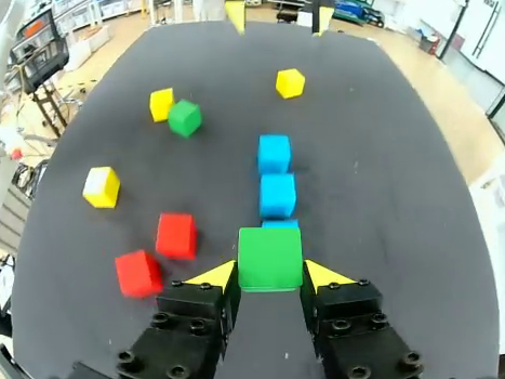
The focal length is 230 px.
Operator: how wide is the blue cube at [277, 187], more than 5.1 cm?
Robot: nope
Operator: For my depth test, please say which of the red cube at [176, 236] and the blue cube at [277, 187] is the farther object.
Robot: the blue cube
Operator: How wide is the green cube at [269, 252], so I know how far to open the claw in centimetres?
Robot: 3.0 cm
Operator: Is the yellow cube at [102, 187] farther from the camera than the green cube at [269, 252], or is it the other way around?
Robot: the yellow cube
